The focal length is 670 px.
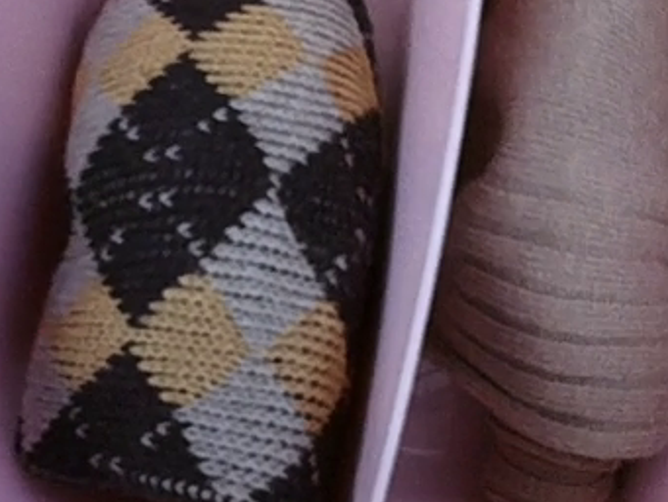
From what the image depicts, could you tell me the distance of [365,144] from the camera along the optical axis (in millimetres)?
98

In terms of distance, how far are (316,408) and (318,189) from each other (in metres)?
0.030

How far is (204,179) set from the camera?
0.087m

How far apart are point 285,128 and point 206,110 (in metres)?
0.011

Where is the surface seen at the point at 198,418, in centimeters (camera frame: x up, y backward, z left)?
(-2.2, -8.4, 1.8)

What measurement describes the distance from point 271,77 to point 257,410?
46 mm

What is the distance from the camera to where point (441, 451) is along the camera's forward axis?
0.134 meters

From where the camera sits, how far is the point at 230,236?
0.086 metres

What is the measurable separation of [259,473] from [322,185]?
0.040 meters

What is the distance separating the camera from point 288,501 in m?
0.086

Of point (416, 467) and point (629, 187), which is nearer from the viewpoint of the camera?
point (629, 187)

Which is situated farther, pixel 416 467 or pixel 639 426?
pixel 416 467

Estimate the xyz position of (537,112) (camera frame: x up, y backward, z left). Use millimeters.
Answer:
(22, -102, -33)

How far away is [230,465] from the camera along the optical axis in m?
0.084

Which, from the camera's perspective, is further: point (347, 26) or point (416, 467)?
point (416, 467)

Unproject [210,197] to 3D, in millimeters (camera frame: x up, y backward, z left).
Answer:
(7, -87, 16)

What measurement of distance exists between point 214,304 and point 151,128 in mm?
26

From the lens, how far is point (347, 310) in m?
0.092

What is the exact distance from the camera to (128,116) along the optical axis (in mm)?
88

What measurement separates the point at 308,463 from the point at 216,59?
0.058 metres

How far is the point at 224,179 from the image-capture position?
0.287 feet
